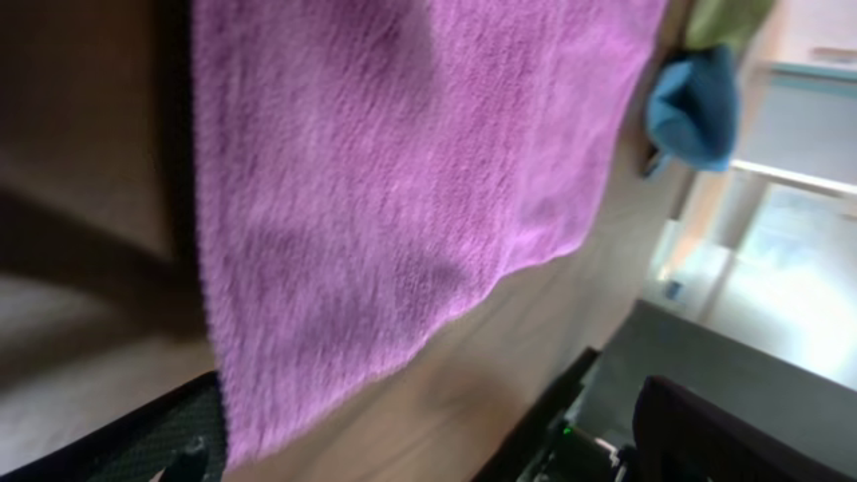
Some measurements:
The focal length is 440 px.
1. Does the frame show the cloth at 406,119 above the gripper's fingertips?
Yes.
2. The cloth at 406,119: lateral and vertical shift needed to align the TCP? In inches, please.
Move 0 in left and 2 in up to align with the cloth at 406,119.
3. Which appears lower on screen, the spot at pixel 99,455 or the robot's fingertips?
The spot at pixel 99,455 is lower in the shot.
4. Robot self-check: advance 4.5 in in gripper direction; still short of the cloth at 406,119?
no
